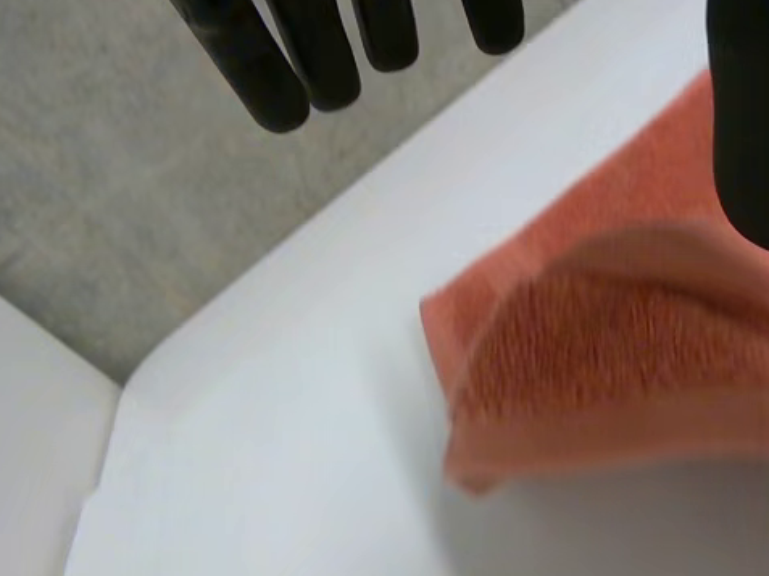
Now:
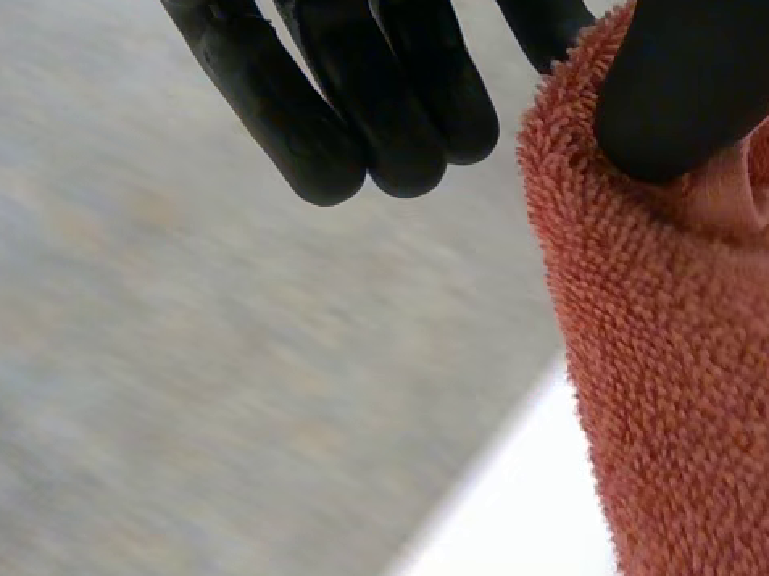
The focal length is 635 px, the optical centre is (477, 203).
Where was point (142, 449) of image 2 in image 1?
[22, 32]
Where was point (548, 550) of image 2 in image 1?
[461, 196]
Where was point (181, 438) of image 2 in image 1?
[70, 31]
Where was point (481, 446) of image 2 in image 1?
[410, 125]
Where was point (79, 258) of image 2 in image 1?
out of view
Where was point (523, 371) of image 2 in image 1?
[469, 57]
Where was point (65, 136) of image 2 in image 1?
out of view
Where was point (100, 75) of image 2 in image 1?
out of view
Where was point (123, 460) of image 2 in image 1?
out of view
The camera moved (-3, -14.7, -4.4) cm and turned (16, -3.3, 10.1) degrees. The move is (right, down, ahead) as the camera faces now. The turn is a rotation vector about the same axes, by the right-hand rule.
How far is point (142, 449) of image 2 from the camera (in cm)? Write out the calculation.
Match in image 1: (22, 32)
Lens distortion: small
Corrected for the turn = (22, 32) rotated by (-16, 3.3, -10.1) degrees = (76, 289)
Disparity in y = 289 − 449 = -160 px
Pixels from centre = 289 − 203 = 86 px
Depth = (focal length × move down − pixels from centre × move ahead) / disparity = (635 × (-14.7) − 86 × (-4.4)) / (-160) = (-9334.5 − (-378.4)) / (-160) = -8956.1 / (-160) = 56.0 cm
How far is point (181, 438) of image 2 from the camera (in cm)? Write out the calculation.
Match in image 1: (70, 31)
Lens distortion: small
Corrected for the turn = (70, 31) rotated by (-16, 3.3, -10.1) degrees = (120, 280)
Disparity in y = 280 − 438 = -158 px
Pixels from centre = 280 − 203 = 77 px
Depth = (focal length × move down − pixels from centre × move ahead) / disparity = (635 × (-14.7) − 77 × (-4.4)) / (-158) = (-9334.5 − (-338.8)) / (-158) = -8995.7 / (-158) = 56.9 cm
